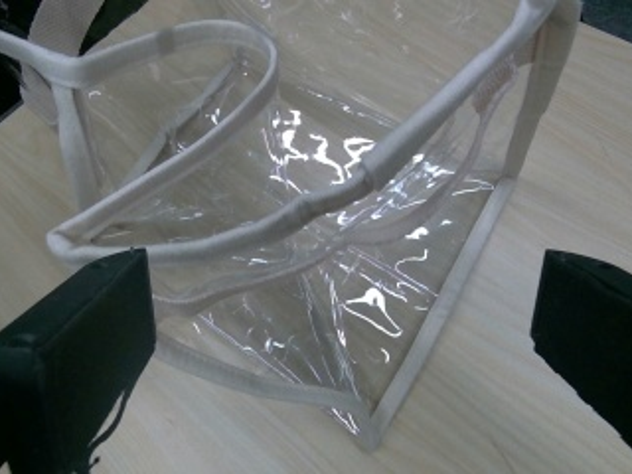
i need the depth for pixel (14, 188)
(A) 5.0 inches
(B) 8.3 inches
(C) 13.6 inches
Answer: C
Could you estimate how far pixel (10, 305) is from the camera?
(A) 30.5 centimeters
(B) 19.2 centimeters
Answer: A
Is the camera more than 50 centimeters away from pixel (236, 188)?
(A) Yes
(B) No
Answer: B
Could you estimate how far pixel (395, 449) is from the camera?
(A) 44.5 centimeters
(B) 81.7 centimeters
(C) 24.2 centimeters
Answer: C
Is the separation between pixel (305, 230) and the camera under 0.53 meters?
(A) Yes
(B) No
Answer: A
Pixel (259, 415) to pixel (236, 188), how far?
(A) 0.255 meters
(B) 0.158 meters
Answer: B
